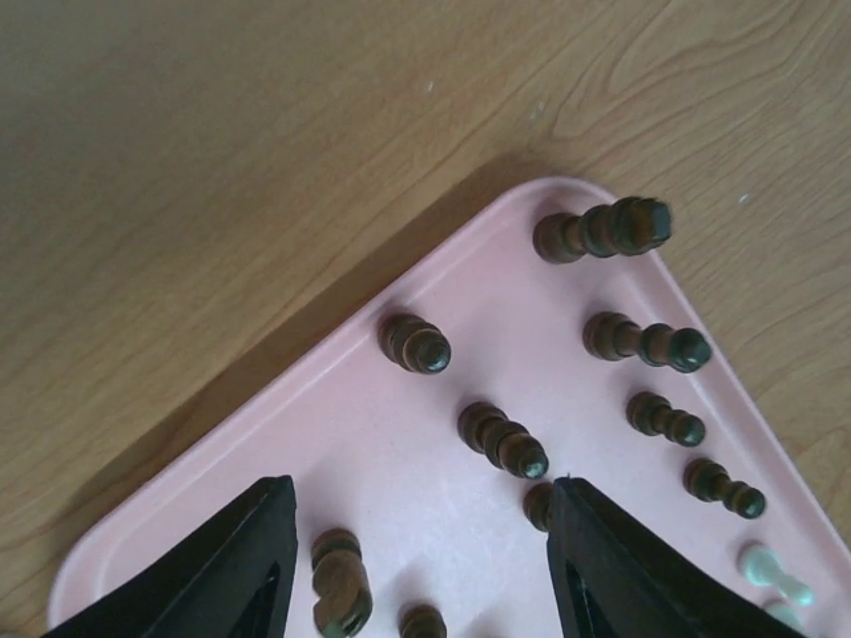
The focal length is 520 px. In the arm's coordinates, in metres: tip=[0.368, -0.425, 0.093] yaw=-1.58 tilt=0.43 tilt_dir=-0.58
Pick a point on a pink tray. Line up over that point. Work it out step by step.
Pink tray: pixel (362, 432)
Going straight down, the gripper lands at: (366, 410)
Gap right in the picture: about -0.002 m
Gap up in the picture: about -0.007 m
Picture right, in the arm's axes = (cos(yaw), sin(yaw)) = (cos(-1.58), sin(-1.58)) = (-0.009, -1.000)
Picture up, in the arm's axes = (-sin(yaw), cos(yaw)) = (1.000, -0.009)
Move = gap right * picture right + gap up * picture up = -0.002 * (-0.009, -1.000) + (-0.007) * (1.000, -0.009) = (-0.007, 0.002) m
Target = tip + move = (0.368, -0.425) + (-0.007, 0.002) = (0.361, -0.423) m
Length of the move = sqrt((-0.007)^2 + 0.002^2) = 0.007 m
Lined up to begin with (within 0.02 m)? 0.007 < 0.02, so yes
